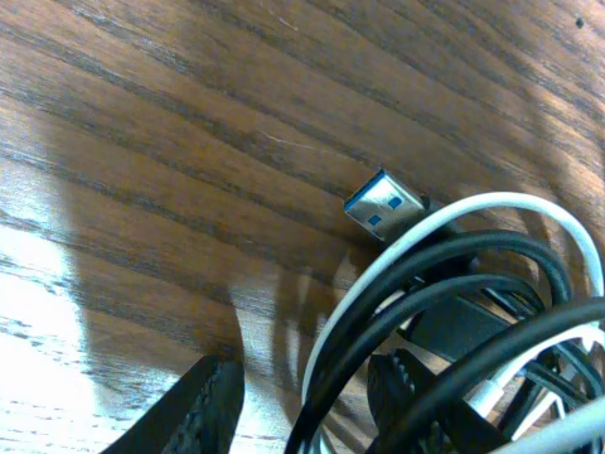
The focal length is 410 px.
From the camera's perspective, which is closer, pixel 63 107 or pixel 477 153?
pixel 63 107

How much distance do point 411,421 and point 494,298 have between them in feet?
0.147

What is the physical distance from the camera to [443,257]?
0.091 metres

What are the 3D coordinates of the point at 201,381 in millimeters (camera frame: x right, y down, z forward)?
(-19, 28, 75)

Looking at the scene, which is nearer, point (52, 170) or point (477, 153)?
point (52, 170)

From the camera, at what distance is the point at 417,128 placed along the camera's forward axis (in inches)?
3.60

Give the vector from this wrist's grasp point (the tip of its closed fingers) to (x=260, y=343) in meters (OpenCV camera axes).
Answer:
(-0.008, -0.006, 0.001)

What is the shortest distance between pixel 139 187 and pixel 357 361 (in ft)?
0.192

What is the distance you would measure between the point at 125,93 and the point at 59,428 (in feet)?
0.244

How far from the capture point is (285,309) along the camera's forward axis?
0.313 feet

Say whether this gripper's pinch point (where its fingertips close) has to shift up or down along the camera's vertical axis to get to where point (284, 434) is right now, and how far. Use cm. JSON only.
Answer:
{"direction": "down", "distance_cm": 2.0}

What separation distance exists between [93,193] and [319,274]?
5.0 cm

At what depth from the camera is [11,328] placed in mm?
82

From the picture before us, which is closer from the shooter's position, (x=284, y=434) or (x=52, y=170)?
(x=52, y=170)

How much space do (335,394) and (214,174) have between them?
5.5 centimetres

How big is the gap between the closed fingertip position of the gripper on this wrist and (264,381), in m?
0.010

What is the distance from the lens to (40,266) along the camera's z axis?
80mm

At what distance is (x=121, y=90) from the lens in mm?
75

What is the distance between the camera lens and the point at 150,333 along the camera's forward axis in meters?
0.089

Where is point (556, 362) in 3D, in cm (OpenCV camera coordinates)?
(7.0, 3.7, 11.2)

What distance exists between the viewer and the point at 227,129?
81 millimetres

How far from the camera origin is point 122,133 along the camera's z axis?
77mm

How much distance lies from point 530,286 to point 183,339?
8.5 cm

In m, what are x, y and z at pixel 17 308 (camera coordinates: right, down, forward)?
(-0.057, 0.016, 0.081)

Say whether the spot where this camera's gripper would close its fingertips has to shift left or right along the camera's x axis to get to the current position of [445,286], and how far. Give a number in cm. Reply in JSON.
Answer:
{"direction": "right", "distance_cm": 3.4}
